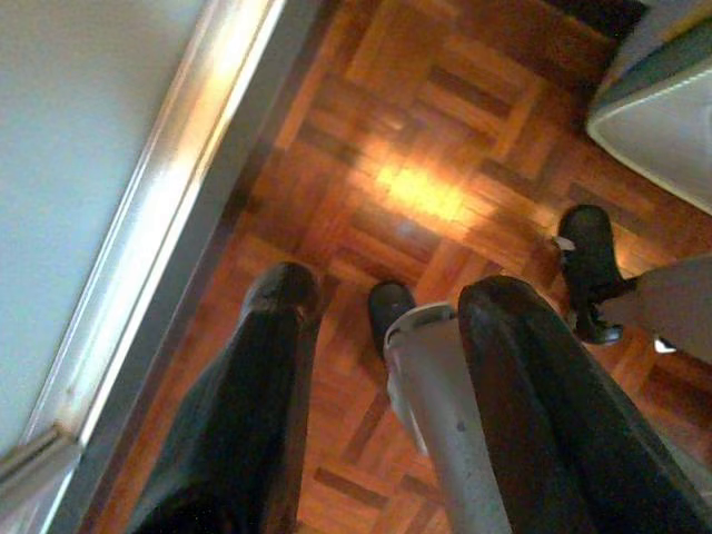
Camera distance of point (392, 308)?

~24 inches

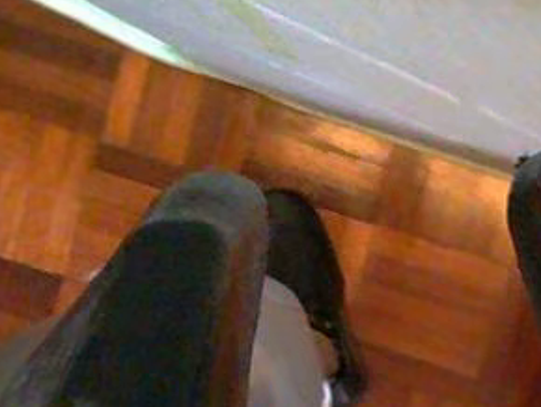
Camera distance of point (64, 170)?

~29 inches

